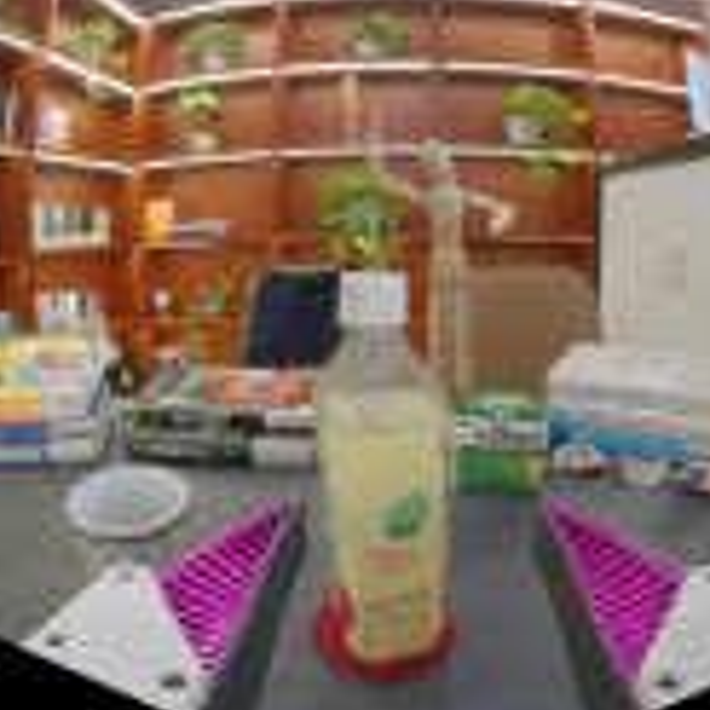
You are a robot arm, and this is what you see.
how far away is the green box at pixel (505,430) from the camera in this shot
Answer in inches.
16.3
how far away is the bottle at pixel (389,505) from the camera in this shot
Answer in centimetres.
22.2
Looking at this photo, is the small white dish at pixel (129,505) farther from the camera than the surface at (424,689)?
Yes
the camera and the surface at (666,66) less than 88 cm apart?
No
